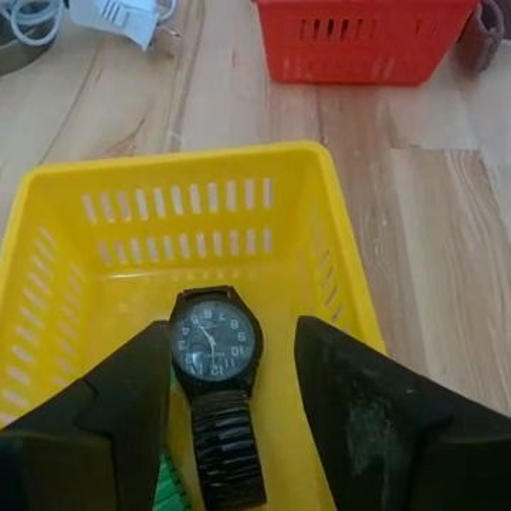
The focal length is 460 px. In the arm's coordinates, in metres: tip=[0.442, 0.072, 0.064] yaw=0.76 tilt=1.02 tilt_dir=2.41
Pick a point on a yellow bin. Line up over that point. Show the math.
Yellow bin: at (64, 226)
Spot straight below the gripper: (247, 412)
Error right in the image ≈ -0.068 m
Error up in the image ≈ 0.073 m
Image right, in the arm's axes = (cos(yaw), sin(yaw)) = (cos(0.76), sin(0.76)) = (0.725, 0.689)
Image up, in the arm's axes = (-sin(yaw), cos(yaw)) = (-0.689, 0.725)
Move = error right × image right + error up × image up = -0.068 × (0.725, 0.689) + 0.073 × (-0.689, 0.725) = (-0.100, 0.006) m
New position = tip + move = (0.442, 0.072) + (-0.100, 0.006) = (0.342, 0.078) m
Distance to move = √((-0.100)² + 0.006²) = 0.100 m
Lined up before moving (within 0.02 m)? 0.100 ≥ 0.02, so no
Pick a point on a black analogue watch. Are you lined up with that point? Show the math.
Black analogue watch: at (216, 345)
Spot straight below the gripper: (247, 412)
Error right in the image ≈ -0.011 m
Error up in the image ≈ 0.025 m
Image right, in the arm's axes = (cos(yaw), sin(yaw)) = (cos(0.76), sin(0.76)) = (0.725, 0.689)
Image up, in the arm's axes = (-sin(yaw), cos(yaw)) = (-0.689, 0.725)
Move = error right × image right + error up × image up = -0.011 × (0.725, 0.689) + 0.025 × (-0.689, 0.725) = (-0.025, 0.011) m
New position = tip + move = (0.442, 0.072) + (-0.025, 0.011) = (0.417, 0.083) m
Distance to move = √((-0.025)² + 0.011²) = 0.027 m
Lined up (within 0.02 m)? 0.027 ≥ 0.02, so no
